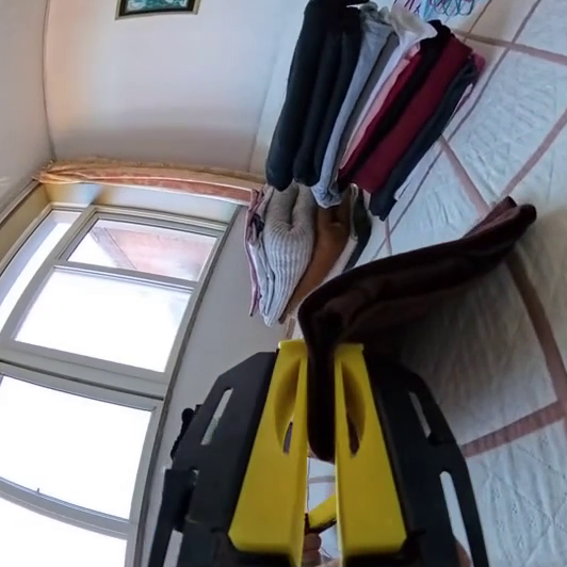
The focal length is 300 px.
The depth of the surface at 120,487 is 139 cm.
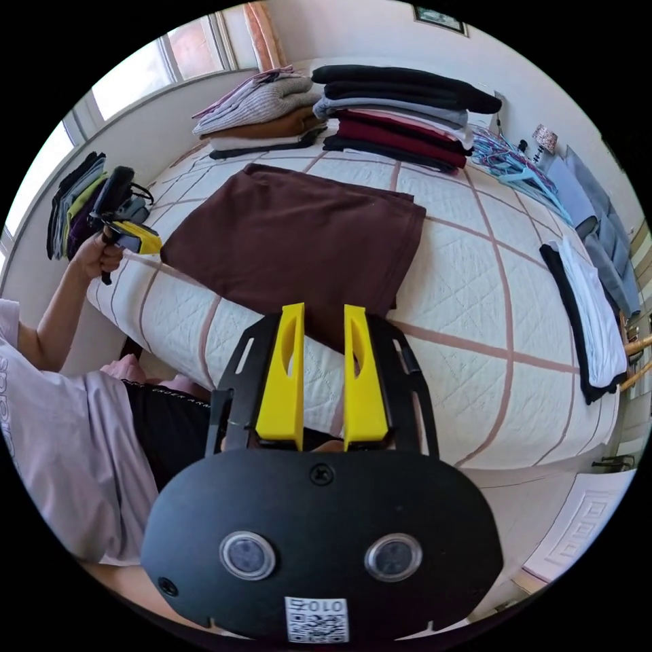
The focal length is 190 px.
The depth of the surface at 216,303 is 29 cm.
